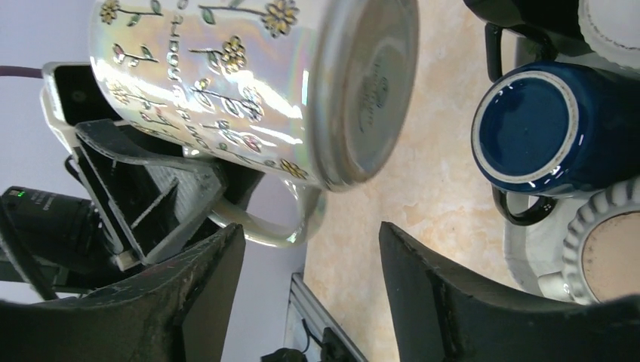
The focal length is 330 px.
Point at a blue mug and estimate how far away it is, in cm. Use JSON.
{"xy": [556, 126], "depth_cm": 18.3}
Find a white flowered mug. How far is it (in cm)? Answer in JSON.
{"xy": [267, 82], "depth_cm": 9.5}
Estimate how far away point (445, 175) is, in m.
0.378
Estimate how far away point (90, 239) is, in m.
0.251
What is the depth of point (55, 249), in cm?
23.7
